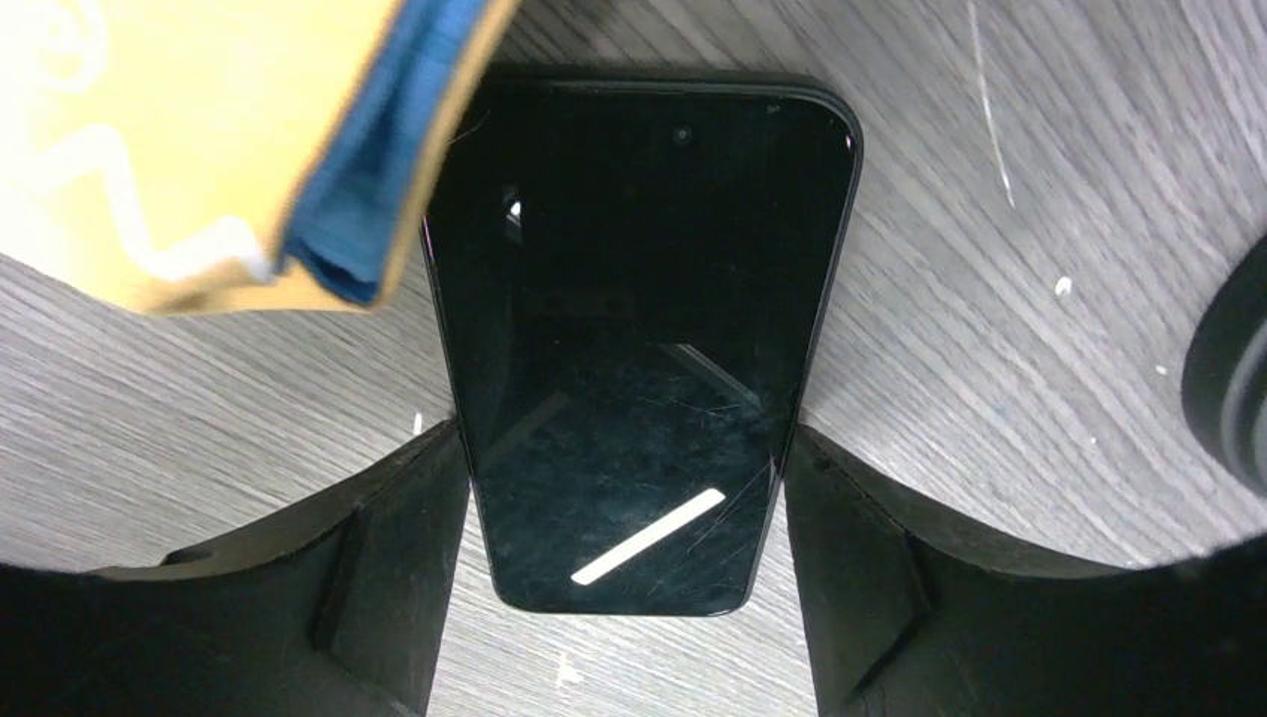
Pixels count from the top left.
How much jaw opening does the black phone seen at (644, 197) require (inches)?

3 inches

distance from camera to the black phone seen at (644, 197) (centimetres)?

11 centimetres

